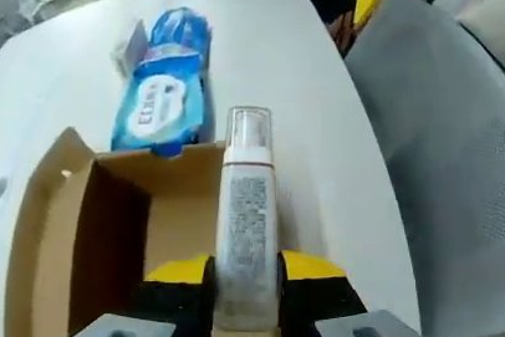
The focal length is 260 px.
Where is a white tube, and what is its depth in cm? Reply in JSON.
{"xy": [245, 264], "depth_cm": 10.3}
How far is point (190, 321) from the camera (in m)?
0.061
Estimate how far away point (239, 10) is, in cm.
52.7
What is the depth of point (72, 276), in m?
0.152
